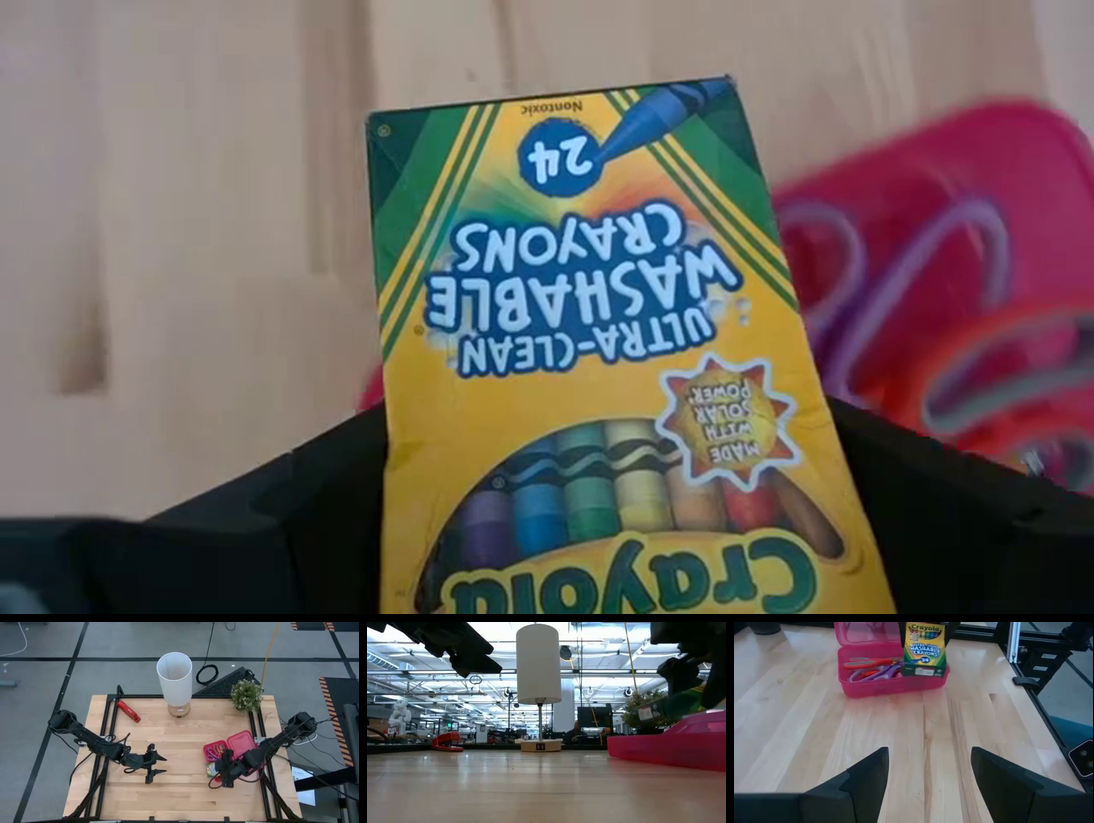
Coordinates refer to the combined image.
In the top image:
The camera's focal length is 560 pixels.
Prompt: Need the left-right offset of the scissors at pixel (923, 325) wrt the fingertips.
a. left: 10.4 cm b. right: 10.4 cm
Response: b

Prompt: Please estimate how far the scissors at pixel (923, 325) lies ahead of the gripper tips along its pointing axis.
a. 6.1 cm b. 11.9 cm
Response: a

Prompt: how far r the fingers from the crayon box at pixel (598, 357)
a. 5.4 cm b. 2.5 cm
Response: b

